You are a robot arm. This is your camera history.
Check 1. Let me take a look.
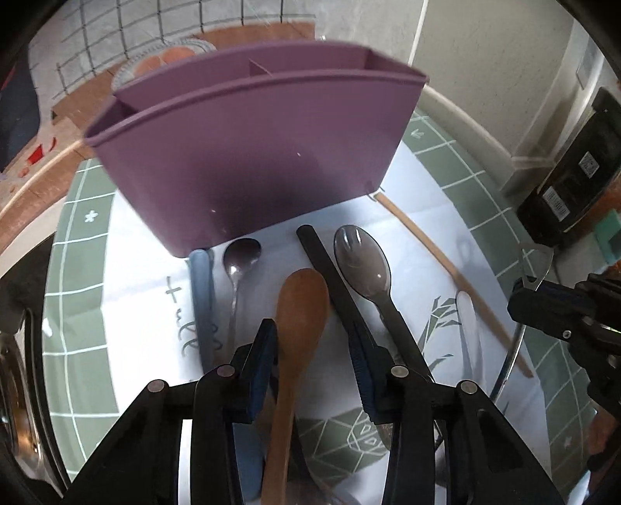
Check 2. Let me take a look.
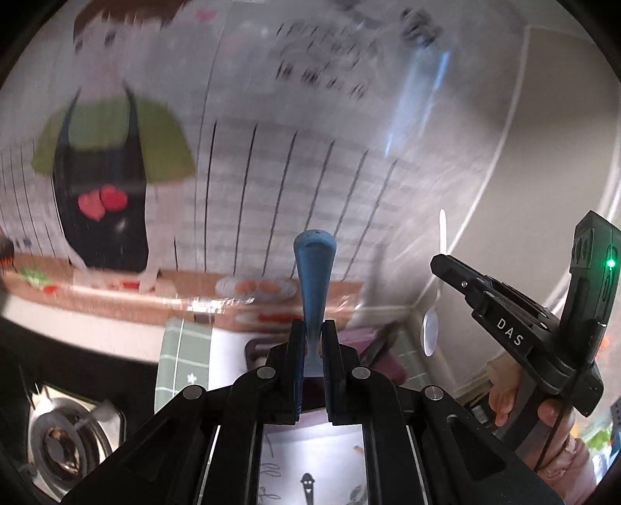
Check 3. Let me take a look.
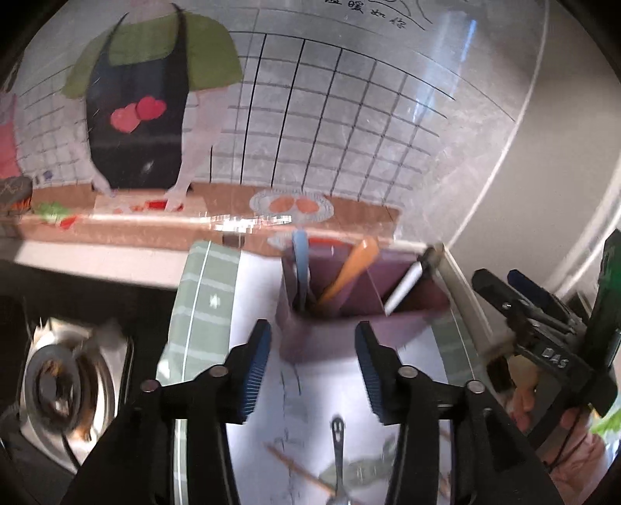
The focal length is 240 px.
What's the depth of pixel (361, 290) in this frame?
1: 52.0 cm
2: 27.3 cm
2
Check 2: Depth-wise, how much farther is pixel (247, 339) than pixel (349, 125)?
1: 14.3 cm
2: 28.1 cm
1
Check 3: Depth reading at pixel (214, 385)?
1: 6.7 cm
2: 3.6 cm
1
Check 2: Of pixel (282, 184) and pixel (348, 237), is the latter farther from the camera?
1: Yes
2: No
1
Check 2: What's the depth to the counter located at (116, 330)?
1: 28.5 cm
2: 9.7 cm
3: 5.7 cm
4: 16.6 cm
1
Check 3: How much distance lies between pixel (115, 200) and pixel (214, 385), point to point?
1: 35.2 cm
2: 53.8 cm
1
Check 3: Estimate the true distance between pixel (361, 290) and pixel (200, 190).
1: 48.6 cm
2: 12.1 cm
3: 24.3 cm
3
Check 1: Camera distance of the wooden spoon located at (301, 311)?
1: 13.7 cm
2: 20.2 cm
1
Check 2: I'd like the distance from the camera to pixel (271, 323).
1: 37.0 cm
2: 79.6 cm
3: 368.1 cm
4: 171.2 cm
1
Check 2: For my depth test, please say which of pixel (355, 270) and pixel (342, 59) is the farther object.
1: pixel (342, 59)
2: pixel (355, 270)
2
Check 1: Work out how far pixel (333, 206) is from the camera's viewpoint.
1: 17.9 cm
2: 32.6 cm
1
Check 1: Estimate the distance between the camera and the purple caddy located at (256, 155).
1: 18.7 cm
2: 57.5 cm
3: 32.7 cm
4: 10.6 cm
4
